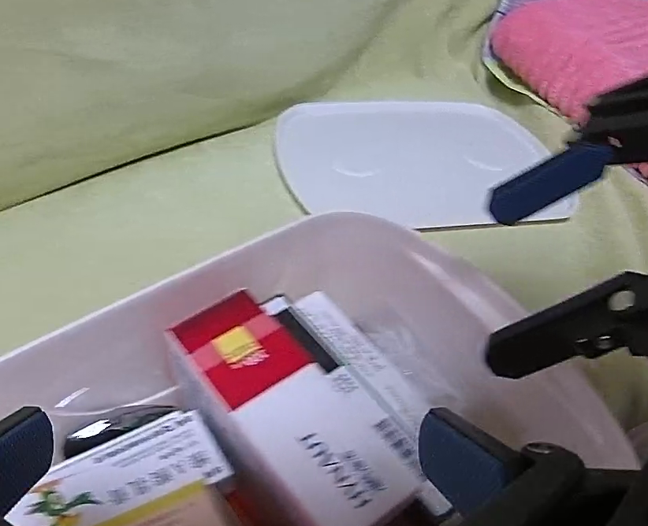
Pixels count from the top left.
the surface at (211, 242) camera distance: 488 mm
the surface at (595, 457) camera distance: 245 mm
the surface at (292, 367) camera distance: 258 mm
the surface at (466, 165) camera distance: 577 mm
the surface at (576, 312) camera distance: 164 mm
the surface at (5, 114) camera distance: 453 mm
